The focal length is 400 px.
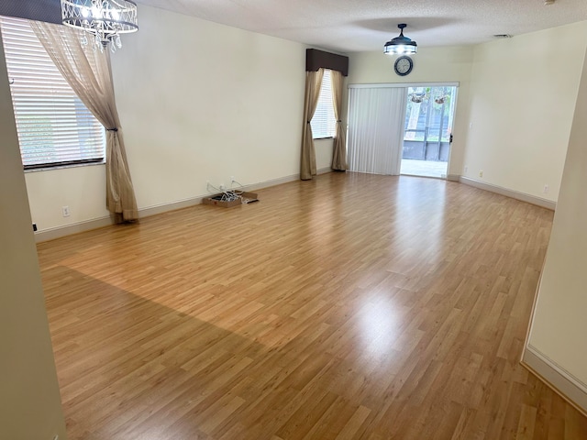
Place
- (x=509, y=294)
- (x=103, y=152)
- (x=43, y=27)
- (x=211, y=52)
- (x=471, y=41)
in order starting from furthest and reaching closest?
(x=471, y=41)
(x=211, y=52)
(x=103, y=152)
(x=43, y=27)
(x=509, y=294)

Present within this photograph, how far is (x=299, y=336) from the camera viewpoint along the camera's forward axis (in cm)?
270

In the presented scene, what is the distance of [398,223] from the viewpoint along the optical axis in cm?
548

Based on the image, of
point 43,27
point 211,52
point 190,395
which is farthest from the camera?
point 211,52

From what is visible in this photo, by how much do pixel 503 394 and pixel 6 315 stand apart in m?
2.35

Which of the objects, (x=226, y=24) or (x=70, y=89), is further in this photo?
(x=226, y=24)

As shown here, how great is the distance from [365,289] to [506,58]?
5.86 meters

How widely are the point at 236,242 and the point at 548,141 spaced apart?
5180 millimetres

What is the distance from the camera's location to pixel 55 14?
4000 millimetres

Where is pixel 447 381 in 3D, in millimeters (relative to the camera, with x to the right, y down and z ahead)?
(879, 926, 2271)

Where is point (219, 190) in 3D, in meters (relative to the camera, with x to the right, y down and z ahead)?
(-1.24, -0.50, 6.67)

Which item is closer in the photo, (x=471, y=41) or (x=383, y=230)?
(x=383, y=230)

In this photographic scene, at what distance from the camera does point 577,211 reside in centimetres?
211

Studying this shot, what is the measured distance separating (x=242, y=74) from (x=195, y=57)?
3.48ft

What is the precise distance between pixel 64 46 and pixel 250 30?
3.22 meters

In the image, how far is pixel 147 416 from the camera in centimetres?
198

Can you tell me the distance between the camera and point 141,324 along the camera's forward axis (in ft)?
9.25

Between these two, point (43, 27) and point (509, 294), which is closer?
point (509, 294)

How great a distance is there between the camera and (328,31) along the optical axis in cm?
659

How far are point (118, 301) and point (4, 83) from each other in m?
2.26

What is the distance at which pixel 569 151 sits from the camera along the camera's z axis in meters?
2.18

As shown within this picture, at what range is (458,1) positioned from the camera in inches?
179

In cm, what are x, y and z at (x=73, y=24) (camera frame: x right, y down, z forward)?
(-184, -164, 332)
